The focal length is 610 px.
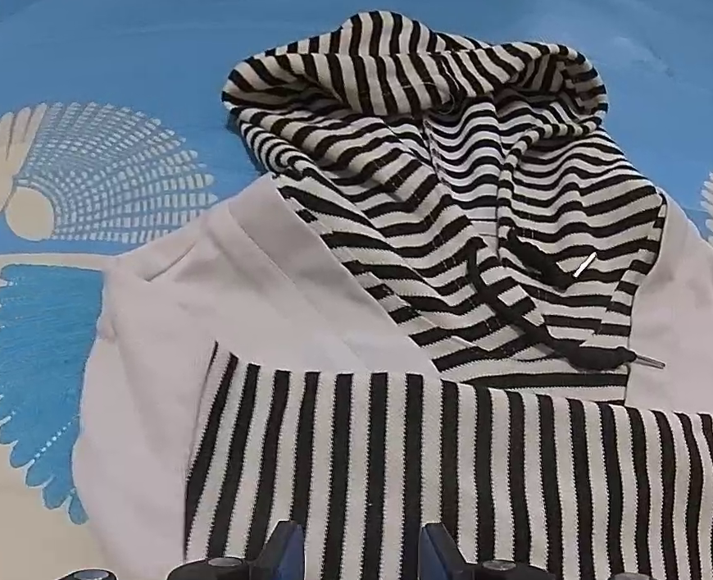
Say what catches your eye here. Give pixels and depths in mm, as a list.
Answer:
- striped hoodie (465, 352): 306 mm

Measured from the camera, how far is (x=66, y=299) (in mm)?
310

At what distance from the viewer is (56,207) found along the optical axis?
35.0 cm

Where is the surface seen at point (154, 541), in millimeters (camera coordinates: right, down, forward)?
(-87, 103, 231)

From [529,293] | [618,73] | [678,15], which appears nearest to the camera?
[529,293]

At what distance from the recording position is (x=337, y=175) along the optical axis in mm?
375

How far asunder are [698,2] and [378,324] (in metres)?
0.738

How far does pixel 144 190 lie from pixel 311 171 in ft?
0.374

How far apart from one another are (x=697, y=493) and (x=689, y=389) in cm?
6.9

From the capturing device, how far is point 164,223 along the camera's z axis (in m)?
0.349

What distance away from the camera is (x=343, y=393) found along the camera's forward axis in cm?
28.0

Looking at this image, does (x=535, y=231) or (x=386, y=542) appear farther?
(x=535, y=231)

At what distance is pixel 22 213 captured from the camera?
1.138 ft

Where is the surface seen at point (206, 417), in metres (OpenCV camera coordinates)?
(-0.069, 0.057, 0.269)

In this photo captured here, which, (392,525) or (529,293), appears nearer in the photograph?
(392,525)

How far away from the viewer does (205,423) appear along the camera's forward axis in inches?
10.50

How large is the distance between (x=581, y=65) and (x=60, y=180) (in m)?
0.373

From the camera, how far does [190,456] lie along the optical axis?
257 mm
